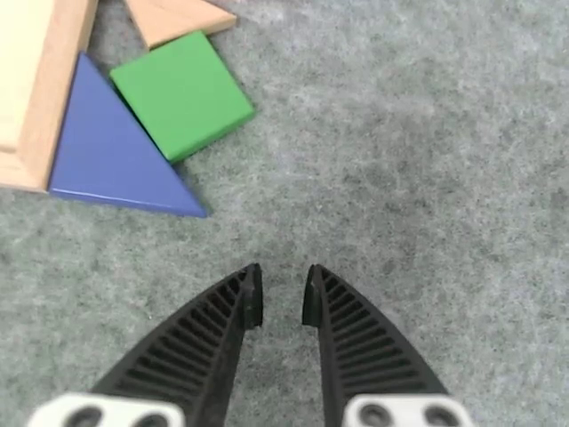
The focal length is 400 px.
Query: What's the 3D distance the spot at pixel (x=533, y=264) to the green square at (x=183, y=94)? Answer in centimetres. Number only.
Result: 15.8
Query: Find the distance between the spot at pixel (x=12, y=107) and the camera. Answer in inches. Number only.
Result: 4.9
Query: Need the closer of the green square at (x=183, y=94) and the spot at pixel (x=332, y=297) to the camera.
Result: spot at pixel (x=332, y=297)
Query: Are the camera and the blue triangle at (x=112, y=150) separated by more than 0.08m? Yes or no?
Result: yes
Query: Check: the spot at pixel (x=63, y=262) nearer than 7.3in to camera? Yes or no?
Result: yes
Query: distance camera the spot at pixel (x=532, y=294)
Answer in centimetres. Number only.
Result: 17.1
